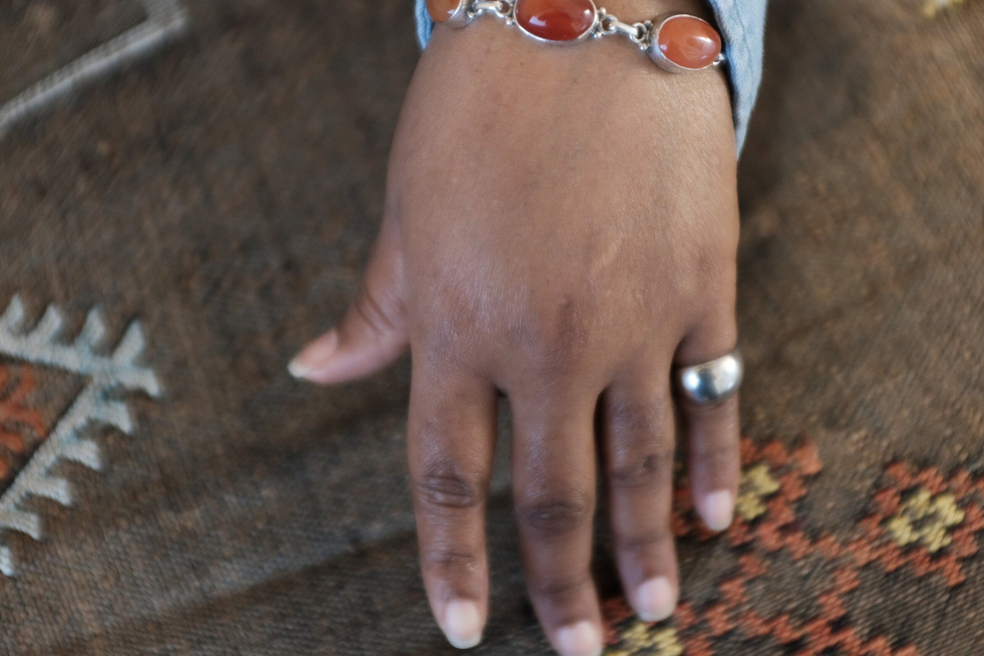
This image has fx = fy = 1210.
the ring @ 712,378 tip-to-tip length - 16 millimeters.
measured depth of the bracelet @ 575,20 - 274 millimeters.
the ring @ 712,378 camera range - 293 millimeters.
